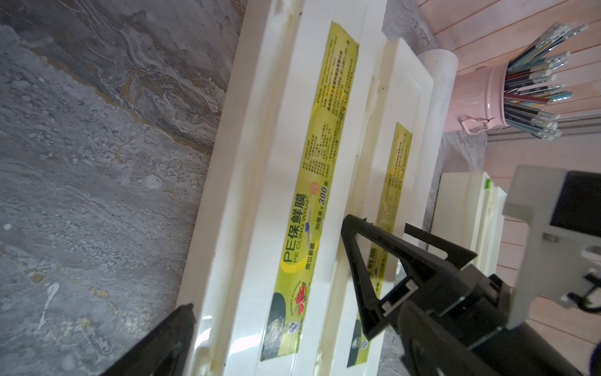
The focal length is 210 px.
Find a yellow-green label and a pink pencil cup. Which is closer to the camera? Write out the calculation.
Yellow-green label: at (324, 132), depth ≈ 14.5 cm
Pink pencil cup: at (474, 115), depth ≈ 34.3 cm
Depths: 14.5 < 34.3
Answer: yellow-green label
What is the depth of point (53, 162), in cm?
13.3
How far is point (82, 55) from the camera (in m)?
0.14
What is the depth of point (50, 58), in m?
0.13
